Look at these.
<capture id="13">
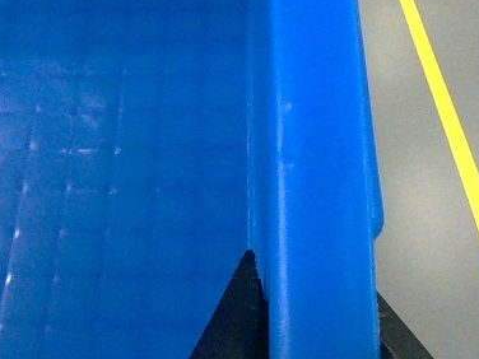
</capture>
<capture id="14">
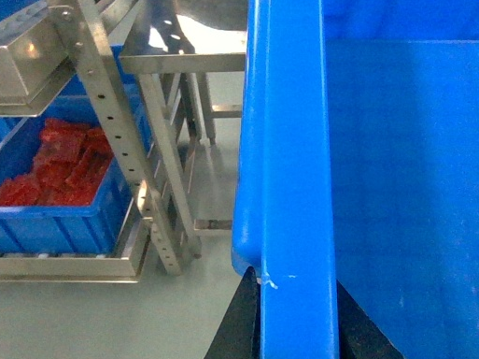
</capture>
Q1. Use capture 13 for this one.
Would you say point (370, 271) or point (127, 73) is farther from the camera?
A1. Point (127, 73).

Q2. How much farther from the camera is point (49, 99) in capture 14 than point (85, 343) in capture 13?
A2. 34.5 centimeters.

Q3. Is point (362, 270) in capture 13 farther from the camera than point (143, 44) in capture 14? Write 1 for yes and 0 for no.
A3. 0

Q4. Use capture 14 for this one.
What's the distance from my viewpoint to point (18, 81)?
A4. Approximately 51.5 centimeters.

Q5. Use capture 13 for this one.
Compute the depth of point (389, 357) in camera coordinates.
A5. Approximately 7.0 centimeters.

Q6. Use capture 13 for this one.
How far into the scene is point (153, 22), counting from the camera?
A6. Approximately 27.6 centimeters.

